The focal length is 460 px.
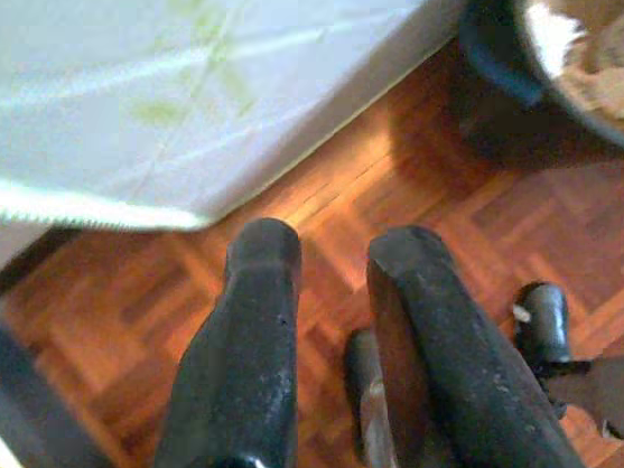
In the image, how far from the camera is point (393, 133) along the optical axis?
68.5cm

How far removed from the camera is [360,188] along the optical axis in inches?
26.98

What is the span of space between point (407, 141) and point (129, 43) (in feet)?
1.801

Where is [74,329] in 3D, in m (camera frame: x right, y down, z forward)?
(-0.368, 0.149, 0.696)

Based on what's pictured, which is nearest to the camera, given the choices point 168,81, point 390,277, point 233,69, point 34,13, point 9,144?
point 390,277

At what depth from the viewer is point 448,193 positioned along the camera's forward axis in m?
0.689

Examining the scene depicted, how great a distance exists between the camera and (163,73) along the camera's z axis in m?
0.229

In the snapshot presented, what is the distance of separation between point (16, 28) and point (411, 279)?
0.482 ft

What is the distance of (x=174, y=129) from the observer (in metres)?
0.297

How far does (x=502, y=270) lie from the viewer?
0.692m

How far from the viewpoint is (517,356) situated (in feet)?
0.214

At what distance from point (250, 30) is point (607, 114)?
45.8 cm

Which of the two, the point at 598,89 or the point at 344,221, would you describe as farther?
the point at 344,221

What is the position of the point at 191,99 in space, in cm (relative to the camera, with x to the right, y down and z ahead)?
(-7.5, -8.3, 27.7)

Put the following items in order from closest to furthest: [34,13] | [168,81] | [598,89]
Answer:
[34,13], [168,81], [598,89]

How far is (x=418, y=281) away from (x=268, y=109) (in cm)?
33.7

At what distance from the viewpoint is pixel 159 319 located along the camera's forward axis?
0.694 m

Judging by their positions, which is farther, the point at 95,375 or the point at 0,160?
the point at 95,375

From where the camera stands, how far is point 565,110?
40.2cm

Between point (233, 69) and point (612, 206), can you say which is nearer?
point (233, 69)

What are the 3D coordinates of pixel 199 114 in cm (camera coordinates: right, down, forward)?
(-7.6, -8.1, 30.5)

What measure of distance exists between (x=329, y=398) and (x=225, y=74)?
1.772 feet

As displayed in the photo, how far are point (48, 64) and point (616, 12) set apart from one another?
1.941 feet
